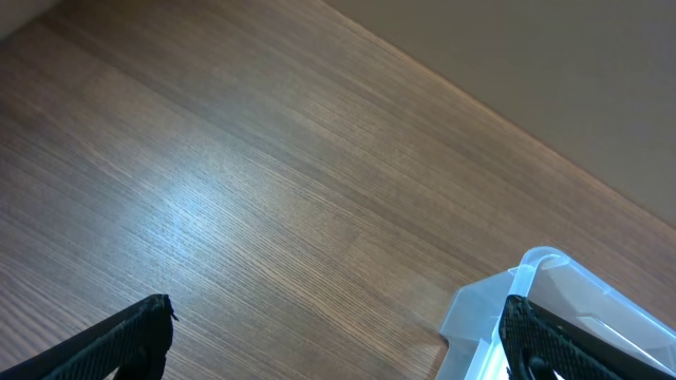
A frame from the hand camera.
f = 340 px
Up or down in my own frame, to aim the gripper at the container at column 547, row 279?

down

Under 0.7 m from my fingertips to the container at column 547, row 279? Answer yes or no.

yes

